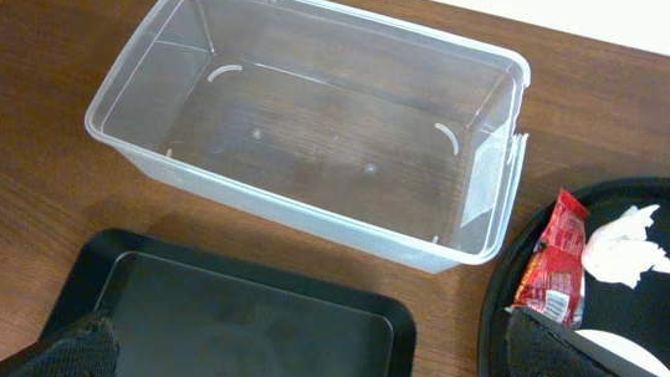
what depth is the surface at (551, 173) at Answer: 16.0 inches
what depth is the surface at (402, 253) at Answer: 12.2 inches
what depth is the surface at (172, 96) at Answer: 15.4 inches
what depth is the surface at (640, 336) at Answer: 13.6 inches
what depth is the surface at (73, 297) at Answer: 12.1 inches
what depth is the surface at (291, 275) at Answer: 13.1 inches
